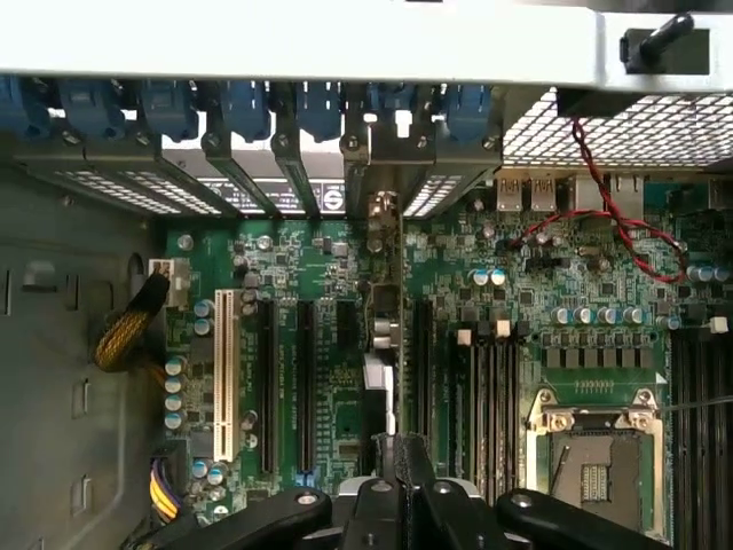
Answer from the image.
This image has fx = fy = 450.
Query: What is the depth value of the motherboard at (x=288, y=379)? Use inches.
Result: About 9.4 inches
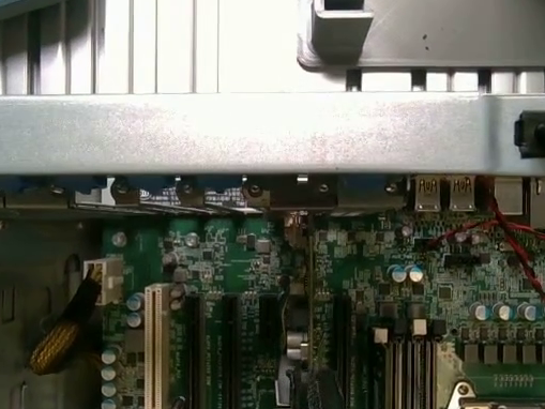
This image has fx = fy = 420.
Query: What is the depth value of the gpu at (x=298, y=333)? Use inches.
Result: About 6.8 inches
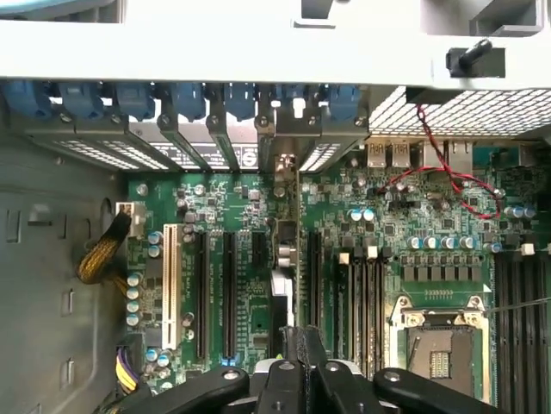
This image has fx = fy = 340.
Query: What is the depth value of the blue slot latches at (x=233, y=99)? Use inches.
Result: About 5.0 inches
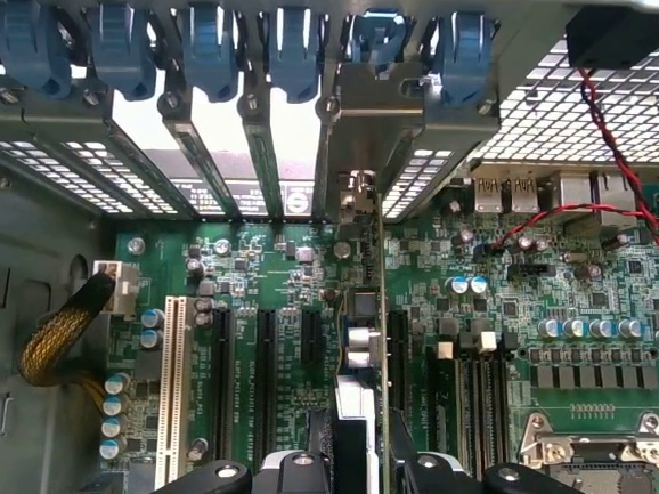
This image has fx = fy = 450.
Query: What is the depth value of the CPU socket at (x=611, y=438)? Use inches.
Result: About 8.3 inches
